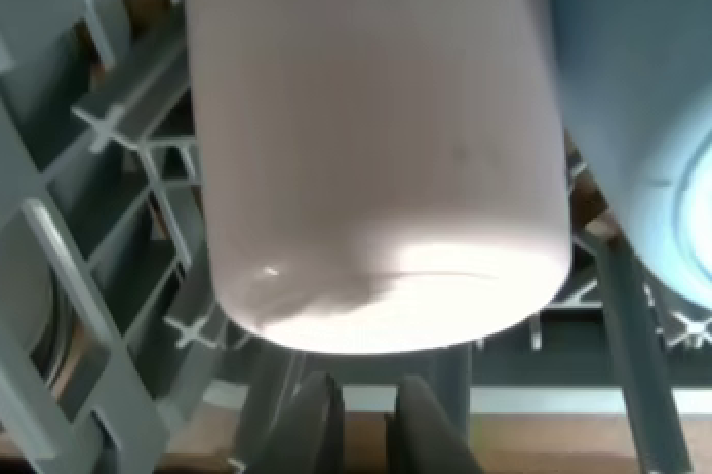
[request] What move do the gripper fingers need, in their own frame, to reach the pink cup at x=368, y=64? (in metres)
[reply] 0.001 to the right, 0.043 up, 0.027 forward
